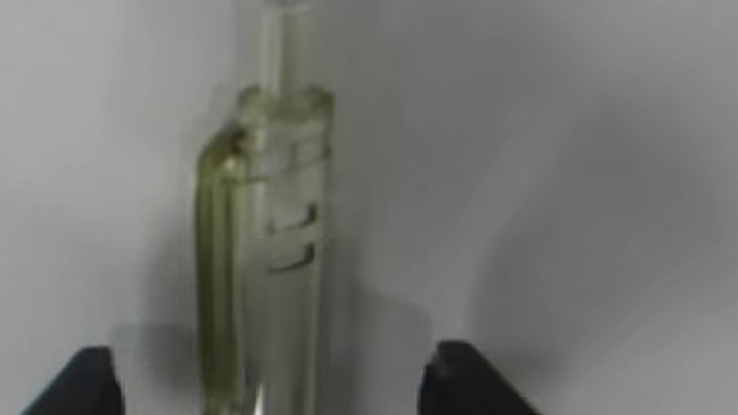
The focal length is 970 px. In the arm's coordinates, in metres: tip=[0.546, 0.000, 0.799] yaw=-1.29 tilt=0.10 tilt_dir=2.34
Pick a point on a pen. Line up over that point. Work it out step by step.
Pen: at (272, 386)
Spot straight below the gripper: (266, 373)
Offset right in the picture ≈ 0.002 m
Offset up in the picture ≈ 0.003 m
Picture right, in the arm's axes = (cos(yaw), sin(yaw)) = (cos(-1.29), sin(-1.29)) = (0.277, -0.961)
Picture up, in the arm's axes = (-sin(yaw), cos(yaw)) = (0.961, 0.277)
Move = offset right × picture right + offset up × picture up = 0.002 × (0.277, -0.961) + 0.003 × (0.961, 0.277) = (0.003, -0.001) m
Goal = tip + move = (0.546, 0.000) + (0.003, -0.001) = (0.549, -0.001) m
Distance to move = √(0.003² + (-0.001)²) = 0.003 m
Lined up already (within 0.02 m)? 0.003 < 0.02, so yes
